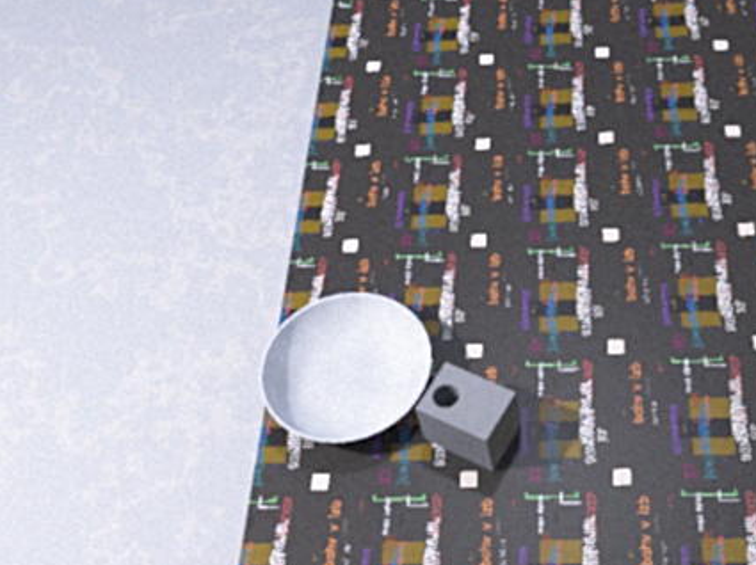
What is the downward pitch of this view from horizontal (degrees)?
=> About 52 degrees.
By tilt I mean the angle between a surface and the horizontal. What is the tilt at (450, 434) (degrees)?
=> About 89 degrees.
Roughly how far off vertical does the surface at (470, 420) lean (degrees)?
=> About 89 degrees.
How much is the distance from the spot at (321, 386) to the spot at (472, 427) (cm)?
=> About 21 cm.
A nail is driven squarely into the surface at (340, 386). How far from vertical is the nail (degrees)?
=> About 0 degrees.
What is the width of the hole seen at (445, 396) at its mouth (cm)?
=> About 3 cm.
